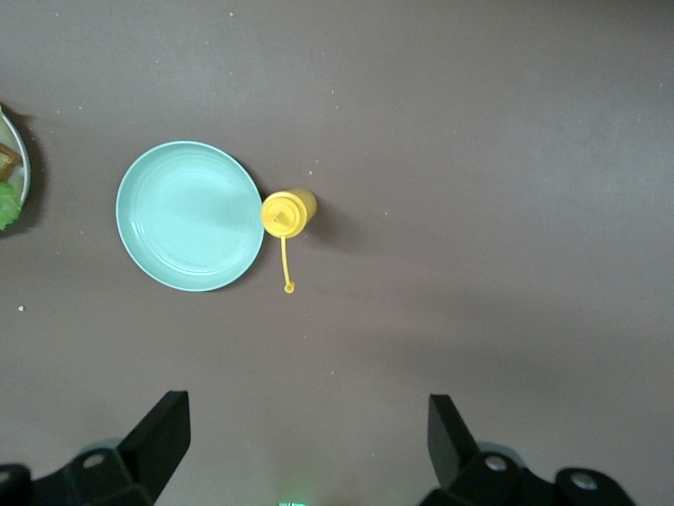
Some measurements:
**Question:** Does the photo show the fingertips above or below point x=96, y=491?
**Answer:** above

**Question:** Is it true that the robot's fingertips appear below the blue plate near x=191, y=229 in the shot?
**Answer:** yes

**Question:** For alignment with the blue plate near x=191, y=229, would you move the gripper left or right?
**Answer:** left

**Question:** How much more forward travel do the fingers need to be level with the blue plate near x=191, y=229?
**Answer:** roughly 405 millimetres

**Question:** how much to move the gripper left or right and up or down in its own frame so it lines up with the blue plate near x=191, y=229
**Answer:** left 189 millimetres / up 48 millimetres

